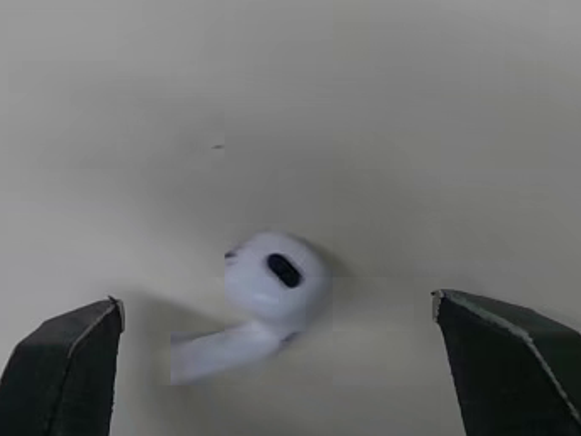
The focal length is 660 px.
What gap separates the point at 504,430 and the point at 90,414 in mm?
50

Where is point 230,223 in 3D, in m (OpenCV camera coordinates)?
(-0.010, 0.001, 0.107)

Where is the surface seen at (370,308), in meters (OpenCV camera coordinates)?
(0.012, 0.014, 0.105)

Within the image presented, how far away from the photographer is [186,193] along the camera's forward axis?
0.353 ft

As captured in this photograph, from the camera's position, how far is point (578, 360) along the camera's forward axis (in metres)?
0.073

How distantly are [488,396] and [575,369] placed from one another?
0.051 feet

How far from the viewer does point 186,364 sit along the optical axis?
10.3 centimetres

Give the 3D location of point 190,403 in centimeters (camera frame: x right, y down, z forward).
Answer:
(-1.6, 2.9, 10.2)

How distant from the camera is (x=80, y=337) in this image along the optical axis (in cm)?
7.6

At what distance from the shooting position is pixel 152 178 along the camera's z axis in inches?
4.25

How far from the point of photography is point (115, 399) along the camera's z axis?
0.102 m

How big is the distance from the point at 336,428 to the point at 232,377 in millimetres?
18

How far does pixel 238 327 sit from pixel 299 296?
0.43 inches

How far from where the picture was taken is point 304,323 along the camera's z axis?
4.10 inches

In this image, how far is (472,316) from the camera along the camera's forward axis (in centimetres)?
9.1

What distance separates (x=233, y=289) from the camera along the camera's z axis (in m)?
0.104

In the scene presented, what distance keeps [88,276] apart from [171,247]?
0.014 metres
